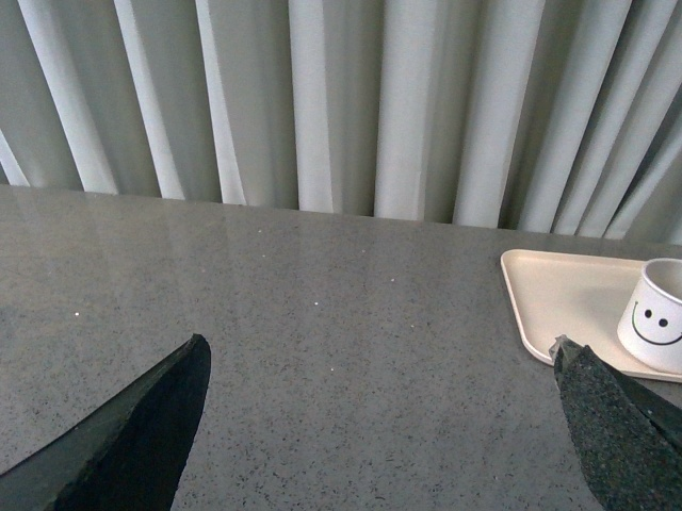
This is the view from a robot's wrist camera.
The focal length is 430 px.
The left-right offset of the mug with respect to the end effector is 295 mm right.
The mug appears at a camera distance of 412 mm.
